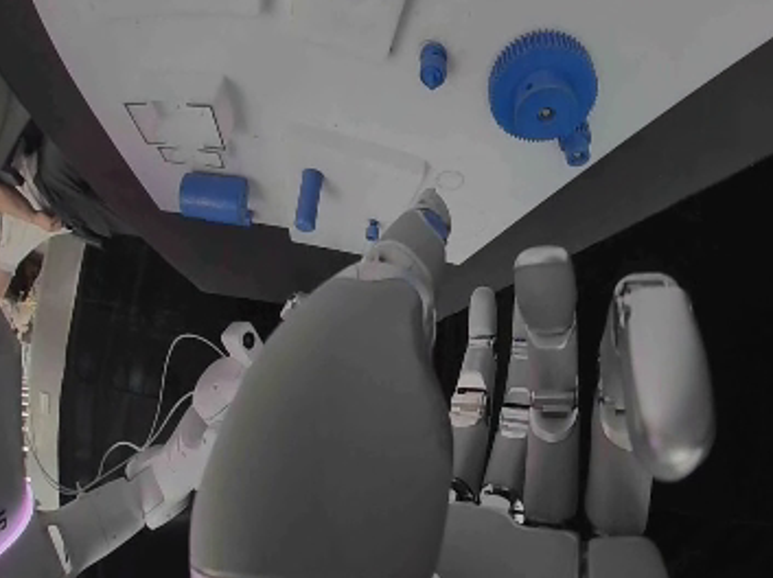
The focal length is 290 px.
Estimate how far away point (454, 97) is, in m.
0.15
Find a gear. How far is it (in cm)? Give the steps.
Position in the image: (537, 84)
Edges: (543, 31), (543, 139)
Size in the image = 139 - 31 = 108 px
True size ≈ 4.9 cm
Depth = focal length × true size / size in the image = 290 × 4.9 / 108 = 13.2 cm
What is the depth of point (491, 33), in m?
0.12
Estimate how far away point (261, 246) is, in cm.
36.3
